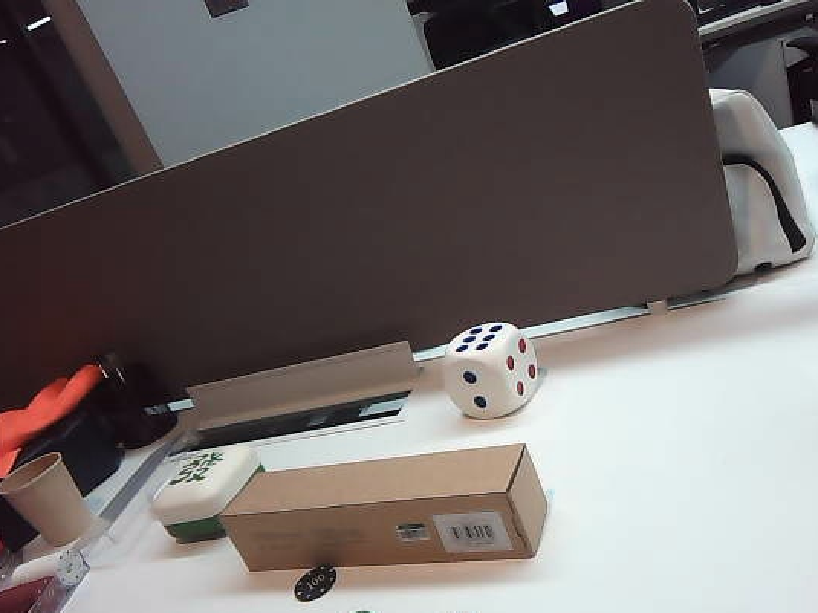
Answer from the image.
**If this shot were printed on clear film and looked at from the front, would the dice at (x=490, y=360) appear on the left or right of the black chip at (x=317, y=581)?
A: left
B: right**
B: right

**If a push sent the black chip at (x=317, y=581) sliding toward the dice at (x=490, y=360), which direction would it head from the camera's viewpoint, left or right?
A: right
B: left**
A: right

